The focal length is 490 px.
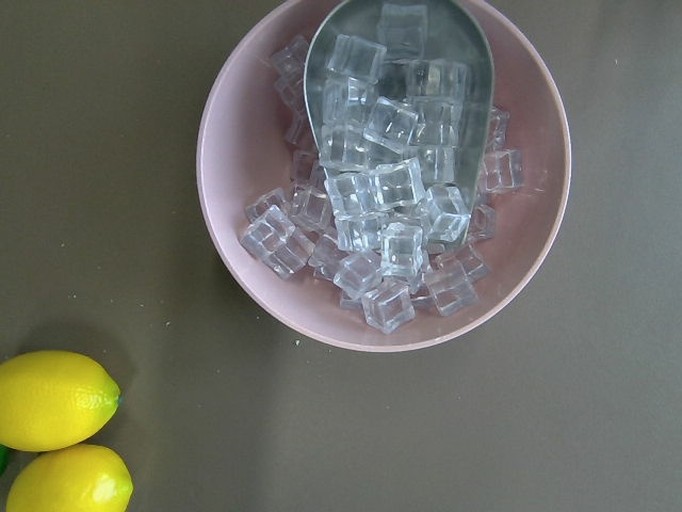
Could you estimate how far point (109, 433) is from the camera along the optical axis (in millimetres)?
382

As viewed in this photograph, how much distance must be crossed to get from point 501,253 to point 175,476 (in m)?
0.297

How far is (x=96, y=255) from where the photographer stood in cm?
37.0

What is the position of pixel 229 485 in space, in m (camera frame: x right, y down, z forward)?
(-0.088, 0.180, 0.383)

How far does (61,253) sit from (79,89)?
0.122m

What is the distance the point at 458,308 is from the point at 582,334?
0.136 m

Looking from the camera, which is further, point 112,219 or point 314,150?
point 112,219

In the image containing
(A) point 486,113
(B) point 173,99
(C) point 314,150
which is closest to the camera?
(A) point 486,113

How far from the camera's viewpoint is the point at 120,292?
37.2cm

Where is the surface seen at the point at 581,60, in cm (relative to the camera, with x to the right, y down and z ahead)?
(16.8, -13.7, 34.6)

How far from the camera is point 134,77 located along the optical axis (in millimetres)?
357

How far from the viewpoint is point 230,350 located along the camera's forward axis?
37.4 cm

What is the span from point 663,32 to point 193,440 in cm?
45.4

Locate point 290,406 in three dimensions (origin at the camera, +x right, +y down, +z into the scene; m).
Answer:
(-0.040, 0.116, 0.376)

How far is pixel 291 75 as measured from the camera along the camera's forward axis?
11.59 inches

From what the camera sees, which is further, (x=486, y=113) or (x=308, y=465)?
(x=308, y=465)

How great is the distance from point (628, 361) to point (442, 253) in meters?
0.184

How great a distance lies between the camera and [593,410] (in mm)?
370

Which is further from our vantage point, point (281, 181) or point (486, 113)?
point (281, 181)

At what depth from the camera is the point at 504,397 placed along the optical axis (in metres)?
0.371

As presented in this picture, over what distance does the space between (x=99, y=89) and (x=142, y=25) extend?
5.6 centimetres

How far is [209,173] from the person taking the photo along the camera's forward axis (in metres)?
0.273

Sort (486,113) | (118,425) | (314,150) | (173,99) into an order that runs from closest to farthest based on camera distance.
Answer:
(486,113) → (314,150) → (173,99) → (118,425)
